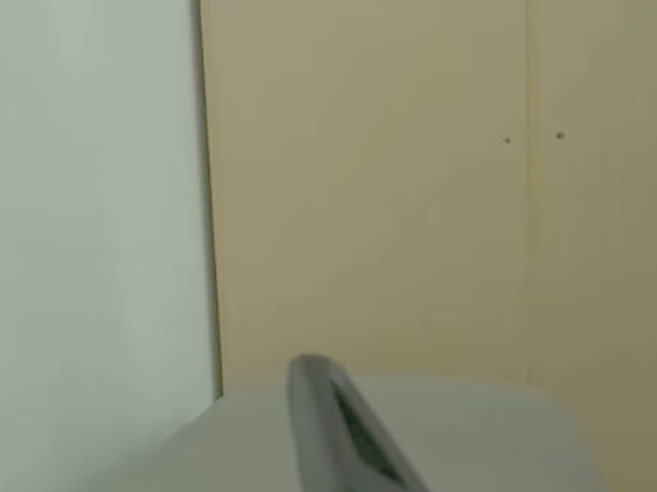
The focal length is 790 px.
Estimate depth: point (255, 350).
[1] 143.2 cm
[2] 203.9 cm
[1]
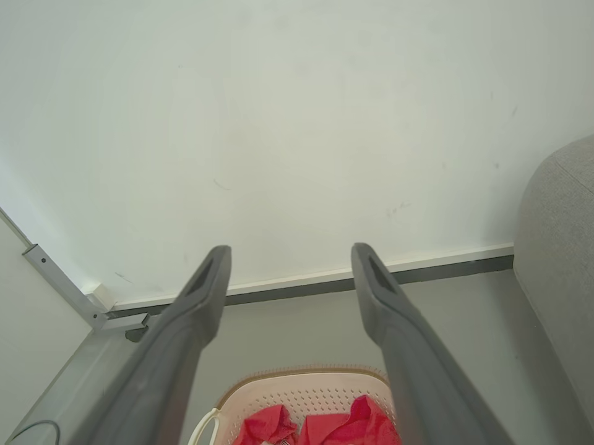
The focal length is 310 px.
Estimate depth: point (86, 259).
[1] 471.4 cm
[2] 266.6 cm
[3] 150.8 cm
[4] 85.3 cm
[4]
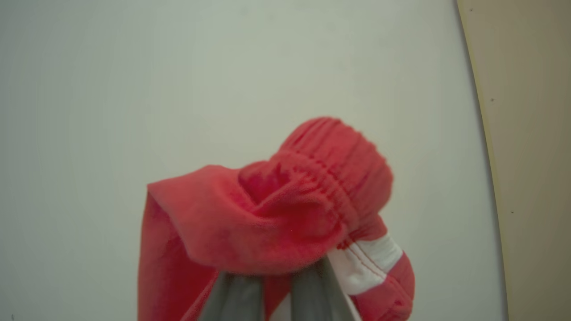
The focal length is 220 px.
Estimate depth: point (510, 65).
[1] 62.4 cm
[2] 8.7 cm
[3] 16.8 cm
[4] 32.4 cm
[1]
